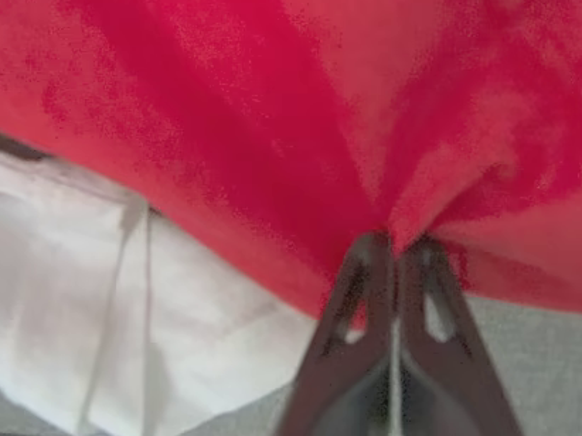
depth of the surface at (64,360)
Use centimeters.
14.1

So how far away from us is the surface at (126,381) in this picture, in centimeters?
14.4

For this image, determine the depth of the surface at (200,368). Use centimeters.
14.6

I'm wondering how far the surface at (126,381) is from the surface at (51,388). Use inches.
0.5

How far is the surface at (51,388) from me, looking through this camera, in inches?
5.5

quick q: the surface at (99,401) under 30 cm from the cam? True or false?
true

